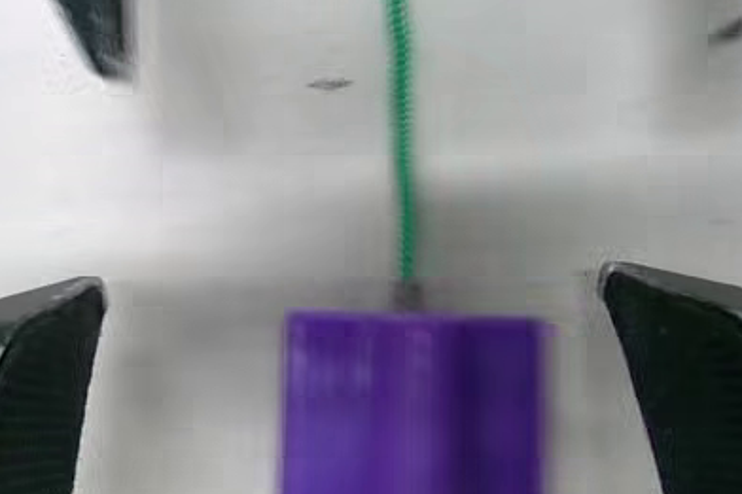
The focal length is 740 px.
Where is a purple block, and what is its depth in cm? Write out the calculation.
Position in the image: (411, 411)
Edges: (282, 444), (539, 450)
Span in the image = sqrt((539 - 282)**2 + (450 - 444)**2) = 257 px
Physical span ~ 3.0 cm
Depth = focal length * physical span / span in the image = 740 * 3.0 / 257 = 8.6 cm
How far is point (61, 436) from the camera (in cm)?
8.6
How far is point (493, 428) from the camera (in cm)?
8.7
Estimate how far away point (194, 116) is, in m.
0.11
